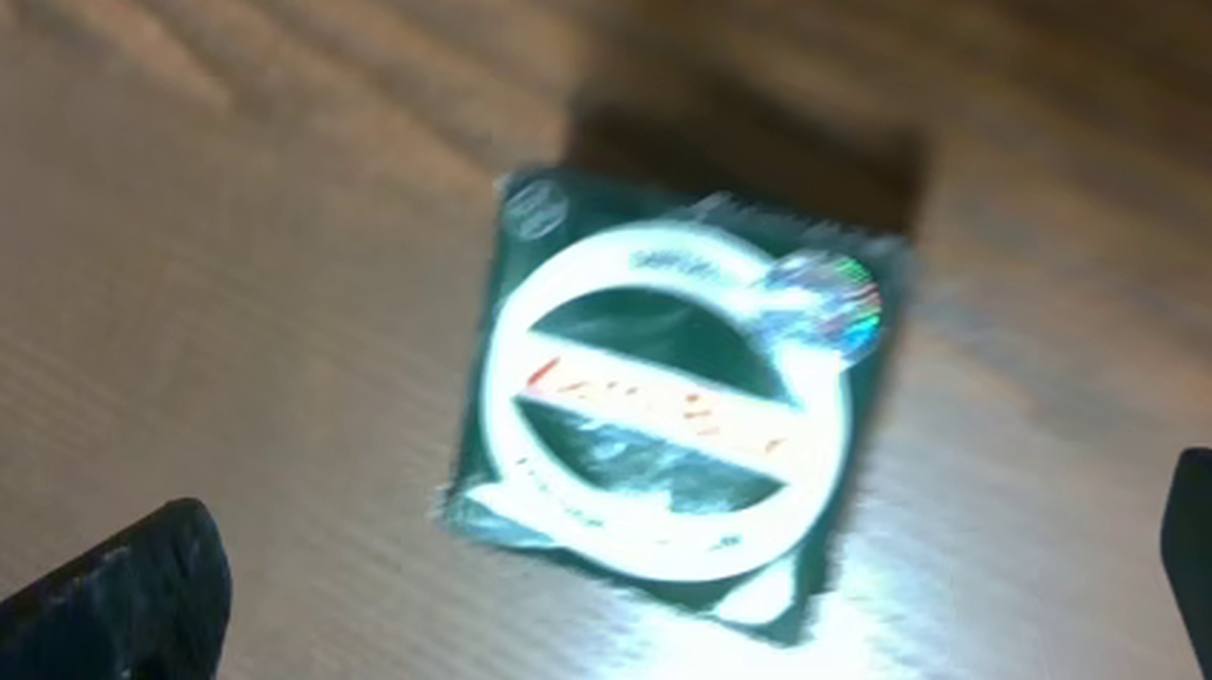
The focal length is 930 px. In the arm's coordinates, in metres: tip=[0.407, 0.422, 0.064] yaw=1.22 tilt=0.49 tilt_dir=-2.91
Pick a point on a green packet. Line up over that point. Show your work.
Green packet: pixel (689, 314)
Where the gripper would land: (750, 447)
Error right in the image ≈ -0.009 m
Error up in the image ≈ 0.019 m
Image right, in the arm's axes = (cos(yaw), sin(yaw)) = (cos(1.22), sin(1.22)) = (0.344, 0.939)
Image up, in the arm's axes = (-sin(yaw), cos(yaw)) = (-0.939, 0.344)
Move = error right · image right + error up · image up = -0.009 · (0.344, 0.939) + 0.019 · (-0.939, 0.344) = (-0.021, -0.002) m
New position = tip + move = (0.407, 0.422) + (-0.021, -0.002) = (0.386, 0.420) m
Length of the move = √((-0.021)² + (-0.002)²) = 0.021 m
Lined up before the move (within 0.02 m)? 0.021 ≥ 0.02, so no
